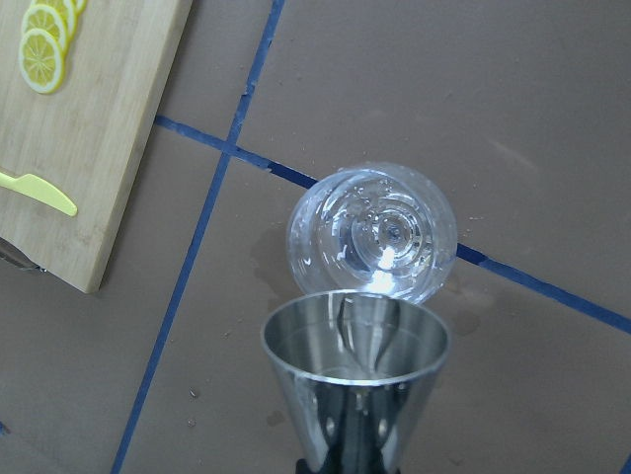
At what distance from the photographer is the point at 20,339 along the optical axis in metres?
0.513

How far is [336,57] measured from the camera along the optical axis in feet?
1.265

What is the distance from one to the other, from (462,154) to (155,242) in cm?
29.6

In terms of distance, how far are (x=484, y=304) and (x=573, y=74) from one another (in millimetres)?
183

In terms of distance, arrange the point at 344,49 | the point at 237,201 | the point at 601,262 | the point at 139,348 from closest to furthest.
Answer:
the point at 601,262, the point at 344,49, the point at 237,201, the point at 139,348

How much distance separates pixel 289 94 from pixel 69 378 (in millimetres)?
382

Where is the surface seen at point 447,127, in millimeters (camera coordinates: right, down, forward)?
(104, -86, 363)

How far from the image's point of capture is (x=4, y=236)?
1.599 ft

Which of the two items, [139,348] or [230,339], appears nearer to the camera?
[230,339]

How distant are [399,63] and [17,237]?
0.422 m

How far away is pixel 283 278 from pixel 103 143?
0.219 meters

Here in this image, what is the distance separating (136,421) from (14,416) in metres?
0.171

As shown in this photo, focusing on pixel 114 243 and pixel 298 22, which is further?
pixel 114 243

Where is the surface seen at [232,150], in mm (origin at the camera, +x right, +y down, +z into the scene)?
(-76, -79, 420)

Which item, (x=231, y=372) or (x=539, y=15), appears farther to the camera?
(x=231, y=372)

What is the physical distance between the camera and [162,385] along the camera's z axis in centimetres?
46.0

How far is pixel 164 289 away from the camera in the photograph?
0.452 metres

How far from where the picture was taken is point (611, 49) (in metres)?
0.325

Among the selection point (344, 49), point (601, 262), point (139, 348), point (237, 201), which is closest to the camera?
point (601, 262)

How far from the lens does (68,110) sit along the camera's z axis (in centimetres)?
45.2

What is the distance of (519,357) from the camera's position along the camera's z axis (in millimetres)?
357

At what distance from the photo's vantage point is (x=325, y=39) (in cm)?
38.7

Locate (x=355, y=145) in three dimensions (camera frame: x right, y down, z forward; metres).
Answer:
(0.034, -0.077, 0.386)
